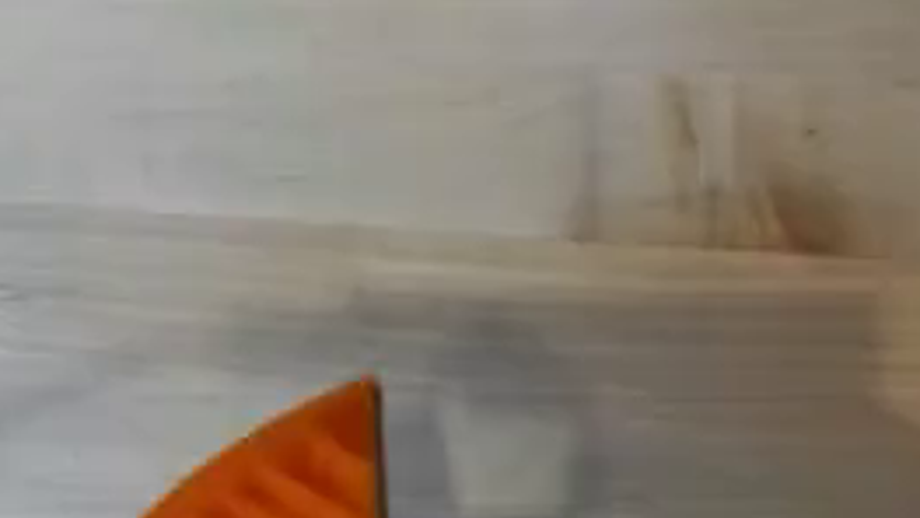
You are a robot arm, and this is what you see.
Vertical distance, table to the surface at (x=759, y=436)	0 millimetres
